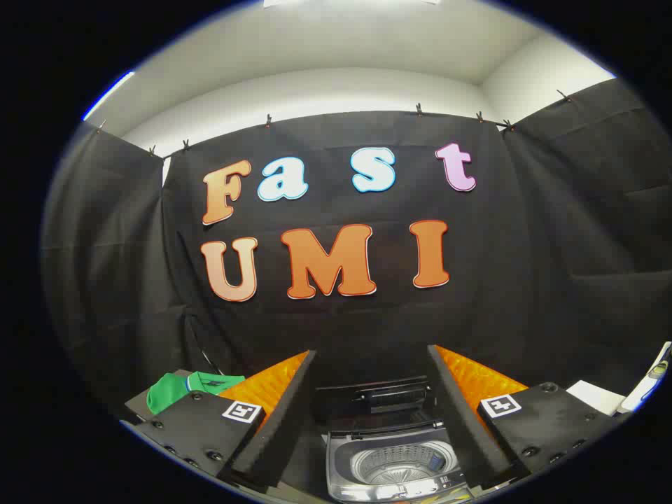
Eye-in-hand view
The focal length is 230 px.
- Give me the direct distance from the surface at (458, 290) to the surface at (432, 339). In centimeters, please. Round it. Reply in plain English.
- The segment joining the surface at (458, 290) and the surface at (432, 339) has a length of 28 centimetres.
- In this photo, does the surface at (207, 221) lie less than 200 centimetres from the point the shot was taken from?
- Yes
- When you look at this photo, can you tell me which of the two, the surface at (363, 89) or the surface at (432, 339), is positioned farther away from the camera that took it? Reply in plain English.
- Of the surface at (363, 89) and the surface at (432, 339), the one farther from the camera is the surface at (363, 89).
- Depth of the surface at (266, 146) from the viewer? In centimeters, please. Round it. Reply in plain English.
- In camera coordinates, the surface at (266, 146) has a depth of 100 centimetres.
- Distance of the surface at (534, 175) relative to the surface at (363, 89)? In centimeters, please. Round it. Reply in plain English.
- The surface at (534, 175) lies at a distance from the surface at (363, 89) of about 118 centimetres.
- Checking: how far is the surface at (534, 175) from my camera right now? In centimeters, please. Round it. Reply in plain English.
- Seen from the camera, the surface at (534, 175) lies at a depth of 80 centimetres.
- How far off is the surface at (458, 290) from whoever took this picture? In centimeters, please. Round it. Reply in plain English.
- The range from the camera to the surface at (458, 290) is 87 centimetres.
